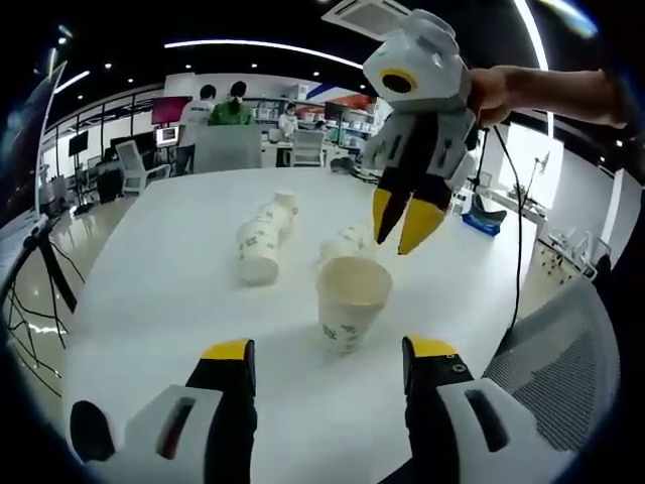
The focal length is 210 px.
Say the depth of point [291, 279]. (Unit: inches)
12.7
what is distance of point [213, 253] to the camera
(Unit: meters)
0.353
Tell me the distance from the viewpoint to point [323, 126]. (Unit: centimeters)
358.2
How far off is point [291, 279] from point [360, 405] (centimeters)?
21.0
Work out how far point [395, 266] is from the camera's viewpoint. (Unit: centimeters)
38.7
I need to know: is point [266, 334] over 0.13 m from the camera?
yes
